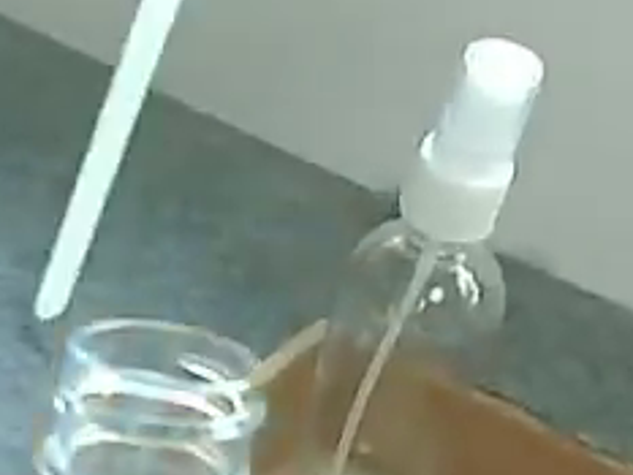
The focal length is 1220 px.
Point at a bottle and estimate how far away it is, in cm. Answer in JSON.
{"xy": [419, 310], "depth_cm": 29.9}
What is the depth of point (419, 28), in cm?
48.8
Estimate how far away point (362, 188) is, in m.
0.53
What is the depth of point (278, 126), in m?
0.55
